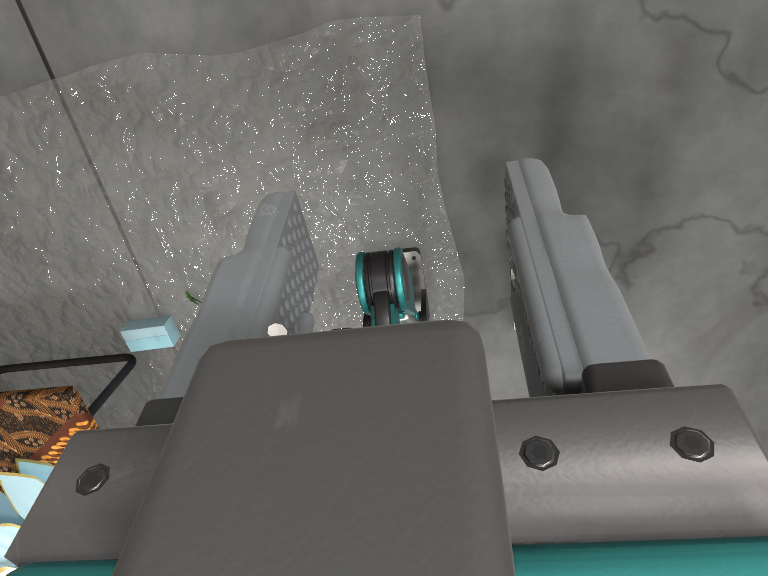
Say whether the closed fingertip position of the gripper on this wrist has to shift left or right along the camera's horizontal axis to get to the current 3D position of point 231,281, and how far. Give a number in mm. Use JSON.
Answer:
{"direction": "left", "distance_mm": 41}

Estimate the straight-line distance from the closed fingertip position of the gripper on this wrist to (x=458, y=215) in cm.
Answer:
84.0

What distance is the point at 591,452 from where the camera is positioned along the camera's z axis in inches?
2.58

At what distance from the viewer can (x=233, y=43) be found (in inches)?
33.62

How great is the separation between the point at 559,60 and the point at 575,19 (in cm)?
5.9

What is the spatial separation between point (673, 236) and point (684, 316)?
0.184 metres

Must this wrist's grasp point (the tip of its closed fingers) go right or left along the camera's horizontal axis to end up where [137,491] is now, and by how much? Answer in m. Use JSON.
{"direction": "left", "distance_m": 0.039}

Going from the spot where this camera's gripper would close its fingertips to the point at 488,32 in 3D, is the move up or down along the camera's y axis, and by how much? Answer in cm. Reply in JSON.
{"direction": "up", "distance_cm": 37.0}

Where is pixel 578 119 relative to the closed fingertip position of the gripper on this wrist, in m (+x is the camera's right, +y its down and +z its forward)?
(0.312, -0.255, 0.722)

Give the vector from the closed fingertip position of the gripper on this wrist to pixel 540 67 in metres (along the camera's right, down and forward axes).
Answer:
(0.239, -0.325, 0.685)

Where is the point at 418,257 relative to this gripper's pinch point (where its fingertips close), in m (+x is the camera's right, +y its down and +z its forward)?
(0.058, -0.036, 0.844)

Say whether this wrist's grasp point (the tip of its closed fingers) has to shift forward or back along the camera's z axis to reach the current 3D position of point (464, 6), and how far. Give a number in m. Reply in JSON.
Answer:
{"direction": "forward", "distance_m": 0.649}

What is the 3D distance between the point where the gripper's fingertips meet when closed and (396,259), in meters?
0.439

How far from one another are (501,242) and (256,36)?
54.5cm

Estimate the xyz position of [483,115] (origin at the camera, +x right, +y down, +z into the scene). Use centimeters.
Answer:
(16.4, -28.4, 88.6)

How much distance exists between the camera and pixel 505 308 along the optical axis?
107.6 cm

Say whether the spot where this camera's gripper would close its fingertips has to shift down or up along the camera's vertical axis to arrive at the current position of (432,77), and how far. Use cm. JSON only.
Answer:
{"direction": "up", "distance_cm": 31.6}

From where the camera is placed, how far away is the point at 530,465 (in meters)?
0.066

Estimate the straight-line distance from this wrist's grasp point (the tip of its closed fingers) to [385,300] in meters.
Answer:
0.435

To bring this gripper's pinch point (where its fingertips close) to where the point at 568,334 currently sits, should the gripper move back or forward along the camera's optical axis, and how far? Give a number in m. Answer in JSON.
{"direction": "back", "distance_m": 0.063}
